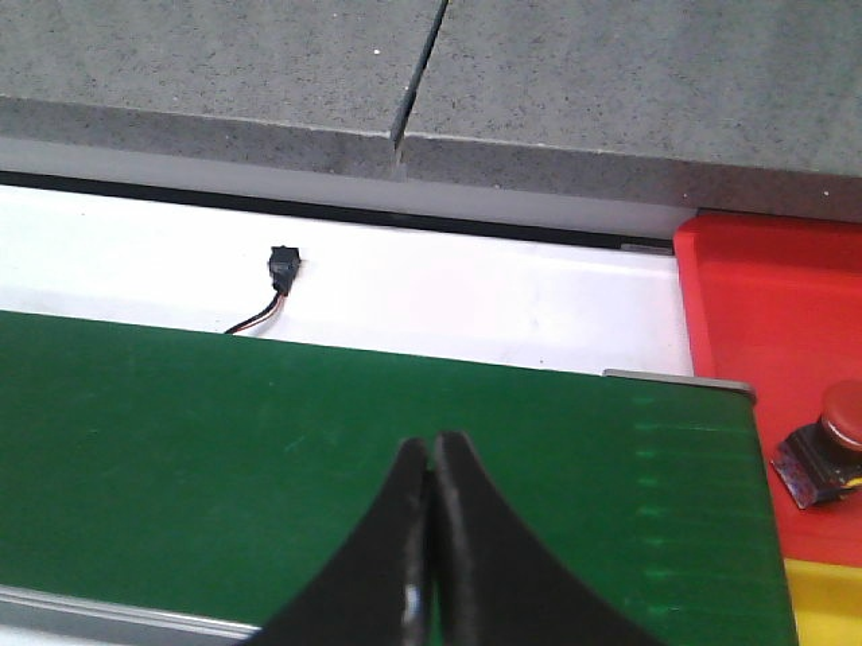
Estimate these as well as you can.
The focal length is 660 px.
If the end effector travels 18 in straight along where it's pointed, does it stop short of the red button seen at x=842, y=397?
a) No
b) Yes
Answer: a
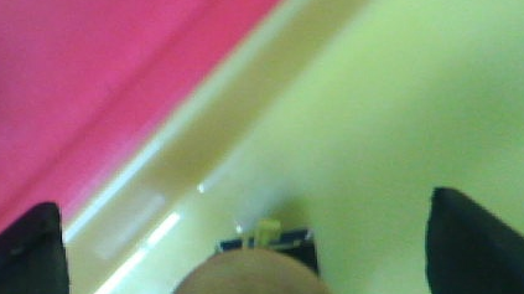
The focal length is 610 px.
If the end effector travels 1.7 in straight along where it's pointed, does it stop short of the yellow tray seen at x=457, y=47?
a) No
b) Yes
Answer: b
